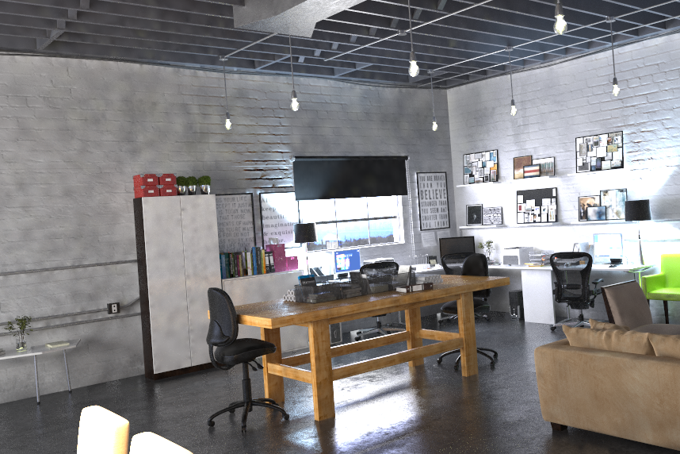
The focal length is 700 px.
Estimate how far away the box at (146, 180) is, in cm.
803.0
